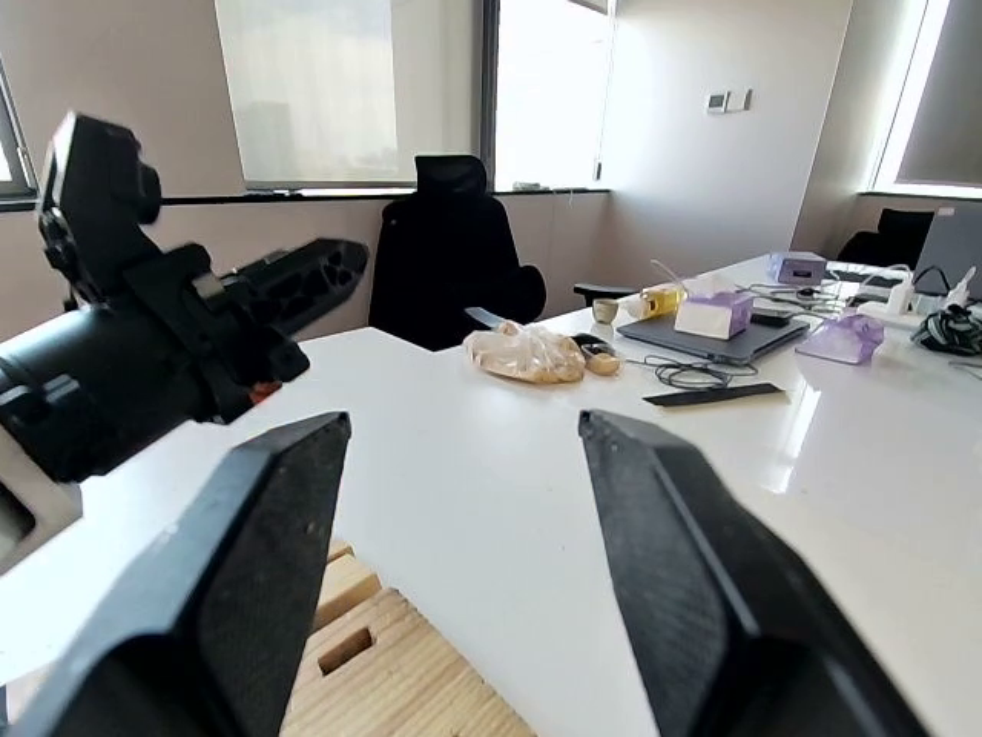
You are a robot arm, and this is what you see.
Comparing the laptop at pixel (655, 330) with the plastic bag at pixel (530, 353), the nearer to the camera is the plastic bag.
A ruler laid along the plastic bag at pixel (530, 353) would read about 19.5 cm.
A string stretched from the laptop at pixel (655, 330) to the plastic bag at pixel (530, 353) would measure 31.6 cm.
